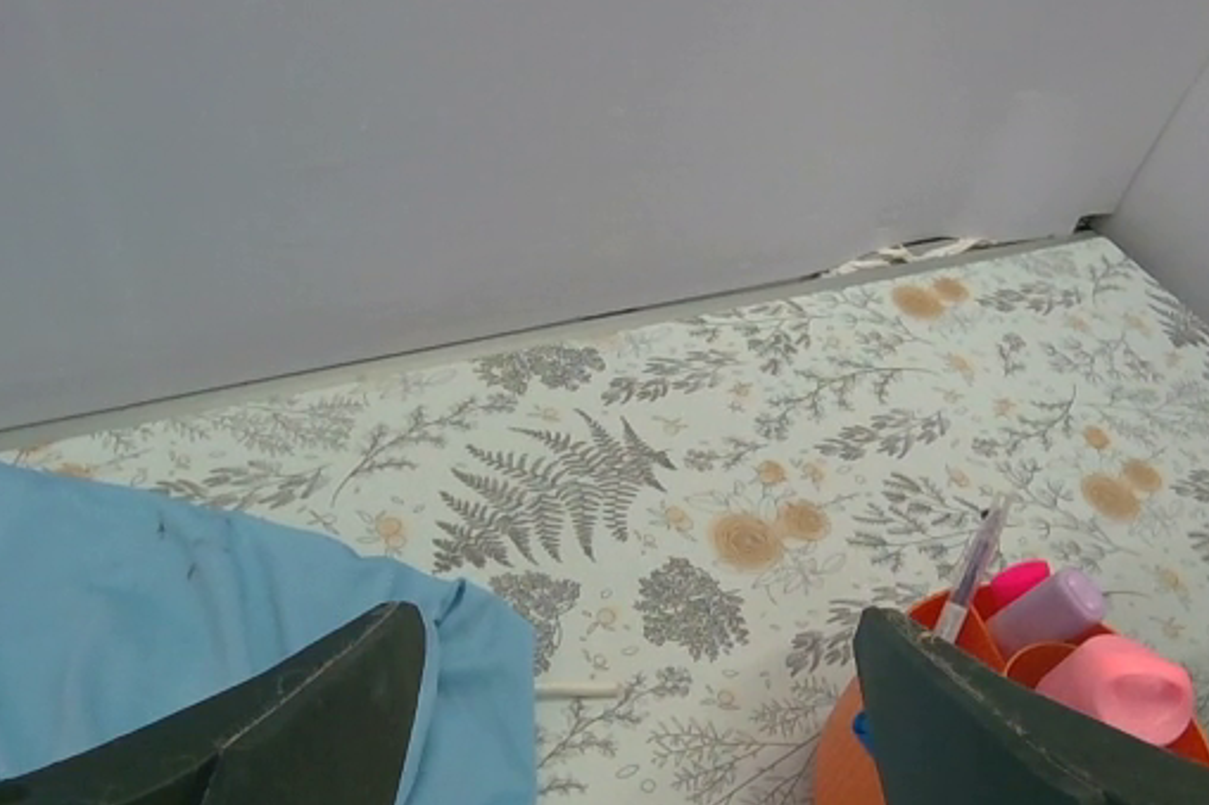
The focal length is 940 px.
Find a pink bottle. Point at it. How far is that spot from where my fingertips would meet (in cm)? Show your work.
Where the fingertips would meet: at (637, 627), depth ≈ 14.9 cm
Pink bottle: at (1117, 682), depth ≈ 30.9 cm
Ahead = object depth - fingertip depth = 30.9 - 14.9 = 16.0 cm
Right of the fingertips ≈ 15.9 cm
Down from the fingertips ≈ 3.8 cm
Distance = √(ahead² + right² + down²) = √(16.0² + 15.9² + 3.8²) = 22.9 cm
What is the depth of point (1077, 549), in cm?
56.9
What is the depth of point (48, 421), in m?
0.500
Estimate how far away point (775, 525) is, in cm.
53.4
